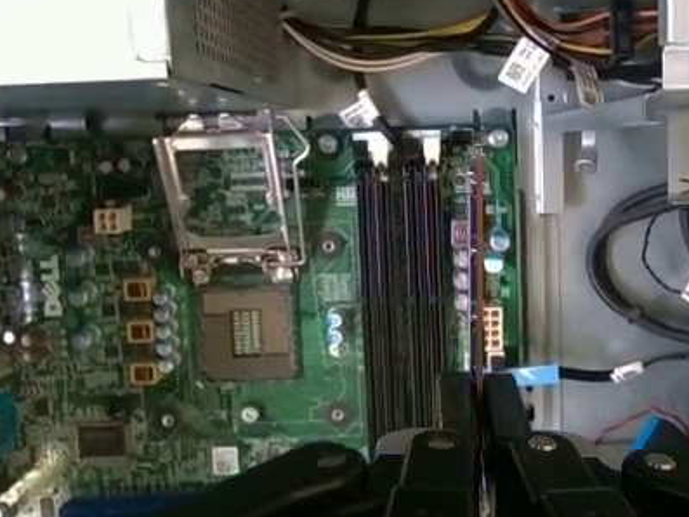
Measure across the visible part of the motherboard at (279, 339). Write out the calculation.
Real size ~ 22.2 cm
Opposite edges: (13, 359), (520, 322)
Apparent size = sqrt((520 - 13)**2 + (359 - 322)**2) = 508 px
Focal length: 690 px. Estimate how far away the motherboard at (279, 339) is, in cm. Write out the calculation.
Distance from the camera = focal length * real size / apparent size = 690 * 22.2 / 508 = 30.2 cm
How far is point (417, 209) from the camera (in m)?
0.287
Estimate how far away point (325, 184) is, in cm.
29.2
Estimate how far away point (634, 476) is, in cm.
10.6
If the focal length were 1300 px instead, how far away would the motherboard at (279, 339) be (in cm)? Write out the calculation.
Distance from the camera = focal length * real size / apparent size = 1300 * 22.2 / 508 = 56.8 cm
